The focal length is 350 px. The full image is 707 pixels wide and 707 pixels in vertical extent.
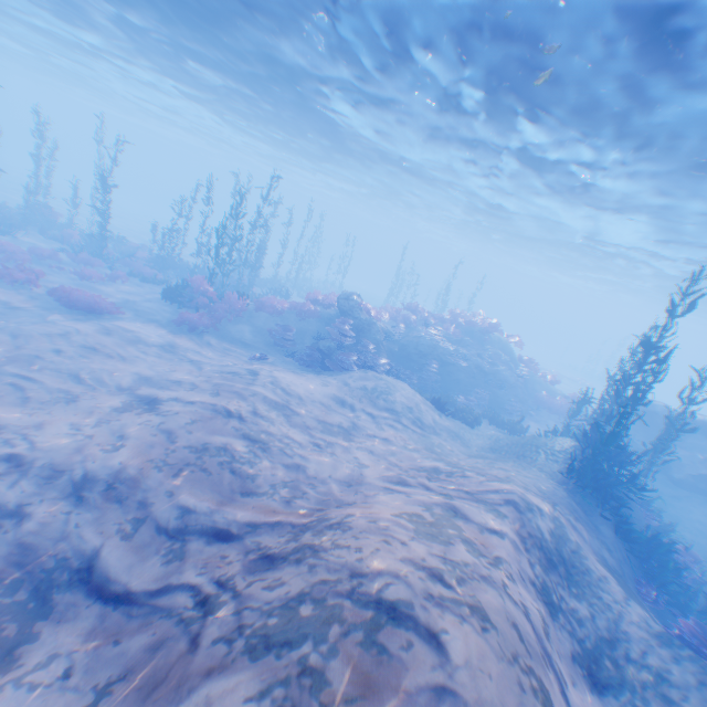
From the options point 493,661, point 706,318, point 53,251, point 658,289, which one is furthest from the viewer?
point 706,318

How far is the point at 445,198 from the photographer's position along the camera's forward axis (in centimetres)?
3216

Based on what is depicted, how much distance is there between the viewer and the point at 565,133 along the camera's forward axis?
13586 mm

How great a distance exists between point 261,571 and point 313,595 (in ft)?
3.57

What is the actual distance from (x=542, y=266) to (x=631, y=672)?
58.7 metres

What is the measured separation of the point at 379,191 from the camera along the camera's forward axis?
41.2m

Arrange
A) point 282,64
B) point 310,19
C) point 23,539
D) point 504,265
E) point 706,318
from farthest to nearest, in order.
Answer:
point 504,265 → point 706,318 → point 282,64 → point 310,19 → point 23,539

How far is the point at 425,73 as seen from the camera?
510 inches

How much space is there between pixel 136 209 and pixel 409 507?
65.0 meters

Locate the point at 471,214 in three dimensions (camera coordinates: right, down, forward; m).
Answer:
(11.78, -13.89, 35.41)

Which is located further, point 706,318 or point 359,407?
point 706,318

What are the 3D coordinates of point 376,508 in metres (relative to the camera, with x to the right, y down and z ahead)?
(0.39, 2.64, 6.02)

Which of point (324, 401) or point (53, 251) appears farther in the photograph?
point (53, 251)

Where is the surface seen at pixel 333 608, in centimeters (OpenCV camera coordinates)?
(-20, 245, 340)

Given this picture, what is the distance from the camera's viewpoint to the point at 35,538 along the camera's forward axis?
5.12 m

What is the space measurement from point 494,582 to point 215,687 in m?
3.20

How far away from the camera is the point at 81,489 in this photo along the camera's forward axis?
5988 mm

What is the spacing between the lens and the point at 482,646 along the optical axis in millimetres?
3322

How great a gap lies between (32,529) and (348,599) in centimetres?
501

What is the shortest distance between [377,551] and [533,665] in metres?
1.92

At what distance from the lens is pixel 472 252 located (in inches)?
2876

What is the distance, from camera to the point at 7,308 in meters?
12.7

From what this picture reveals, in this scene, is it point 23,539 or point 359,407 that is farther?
point 359,407
